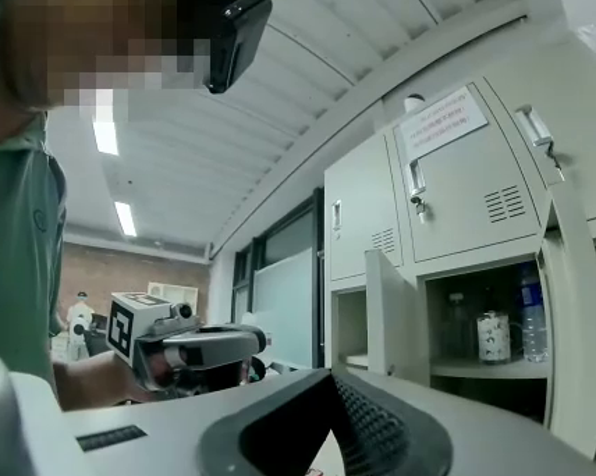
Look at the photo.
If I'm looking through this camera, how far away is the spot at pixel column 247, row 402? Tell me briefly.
Maybe 6.2 centimeters.
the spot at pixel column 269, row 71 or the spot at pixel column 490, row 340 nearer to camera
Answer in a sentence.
Pretty sure it's the spot at pixel column 490, row 340.
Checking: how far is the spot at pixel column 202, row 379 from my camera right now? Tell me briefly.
20.9 centimeters, roughly.
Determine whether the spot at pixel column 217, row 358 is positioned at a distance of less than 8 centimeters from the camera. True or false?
false
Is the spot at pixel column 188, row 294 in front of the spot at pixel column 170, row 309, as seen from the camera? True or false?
false
